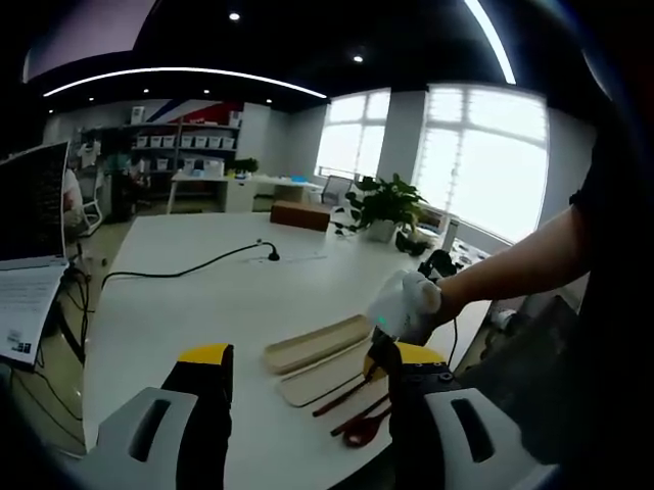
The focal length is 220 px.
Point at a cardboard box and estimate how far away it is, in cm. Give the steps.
Pixel: (300, 214)
Edges: (272, 209), (329, 219)
Size in the image = sqrt((329 - 272)^2 + (219 - 209)^2) = 58 px
Physical size: about 29.1 cm
Depth = focal length * physical size / size in the image = 220 * 29.1 / 58 = 110.4 cm
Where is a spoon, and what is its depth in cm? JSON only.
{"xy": [364, 429], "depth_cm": 21.5}
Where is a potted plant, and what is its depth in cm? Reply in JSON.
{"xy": [386, 206], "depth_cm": 104.7}
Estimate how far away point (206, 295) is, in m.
0.450
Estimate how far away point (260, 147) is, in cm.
510.1
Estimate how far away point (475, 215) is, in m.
1.973
